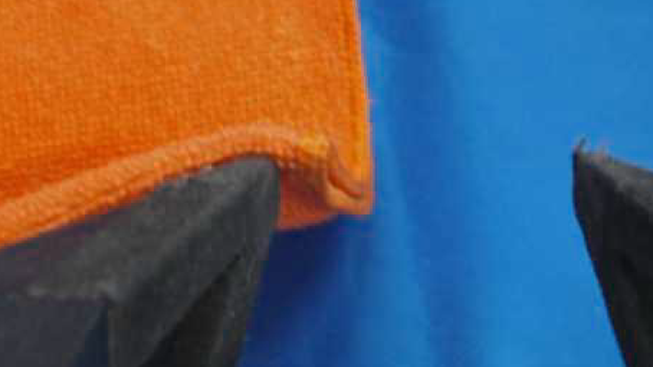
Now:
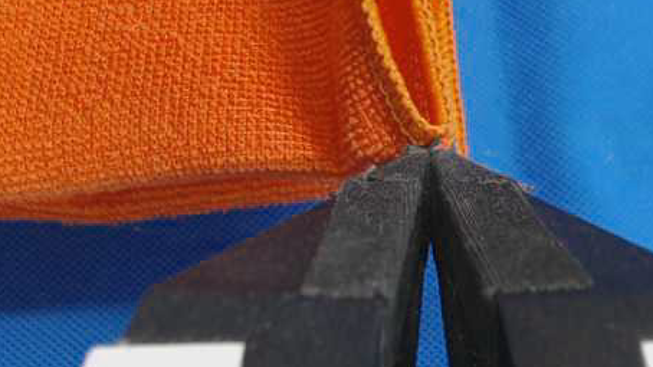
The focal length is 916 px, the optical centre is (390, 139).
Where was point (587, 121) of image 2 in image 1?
[507, 337]
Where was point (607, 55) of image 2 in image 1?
[525, 264]
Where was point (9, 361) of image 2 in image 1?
out of view
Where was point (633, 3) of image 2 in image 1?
[550, 207]
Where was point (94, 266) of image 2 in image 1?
out of view
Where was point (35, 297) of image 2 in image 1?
out of view
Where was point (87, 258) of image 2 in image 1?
out of view
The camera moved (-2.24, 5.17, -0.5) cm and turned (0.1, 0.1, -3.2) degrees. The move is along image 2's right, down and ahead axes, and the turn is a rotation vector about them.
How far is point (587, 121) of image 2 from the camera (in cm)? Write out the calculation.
Match in image 1: (507, 337)
Lens distortion: small
With the camera's turn undone = (507, 337) rotated by (-0.1, -0.1, 3.2) degrees = (494, 345)
Shift in y = 345 - 121 = 224 px
Pixels from centre = 345 - 139 = 206 px
Depth = (focal length × move down - pixels from centre × move ahead) / shift = (916 × 5.17 - 206 × (-0.5)) / 224 = (4735.72 - (-103)) / 224 = 4838.72 / 224 = 21.6 cm
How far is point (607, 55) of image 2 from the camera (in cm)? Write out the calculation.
Match in image 1: (525, 264)
Lens distortion: small
With the camera's turn undone = (525, 264) rotated by (-0.1, -0.1, 3.2) degrees = (516, 273)
Shift in y = 273 - 55 = 218 px
Pixels from centre = 273 - 139 = 134 px
Depth = (focal length × move down - pixels from centre × move ahead) / shift = (916 × 5.17 - 134 × (-0.5)) / 218 = (4735.72 - (-67)) / 218 = 4802.72 / 218 = 22.0 cm
